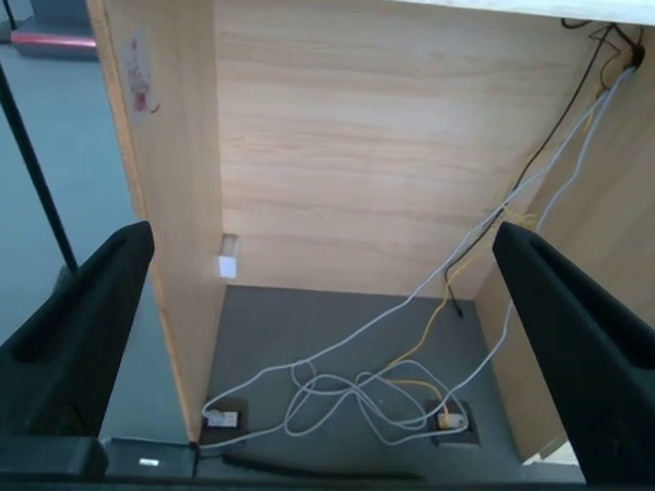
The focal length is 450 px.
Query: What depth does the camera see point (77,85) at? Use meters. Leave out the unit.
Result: 1.762
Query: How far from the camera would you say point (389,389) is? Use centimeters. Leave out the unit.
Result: 113.2
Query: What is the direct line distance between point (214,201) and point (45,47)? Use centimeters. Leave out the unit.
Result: 146.9
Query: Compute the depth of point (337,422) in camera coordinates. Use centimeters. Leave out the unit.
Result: 106.4
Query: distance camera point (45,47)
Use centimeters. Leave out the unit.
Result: 183.5
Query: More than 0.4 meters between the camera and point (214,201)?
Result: Yep.
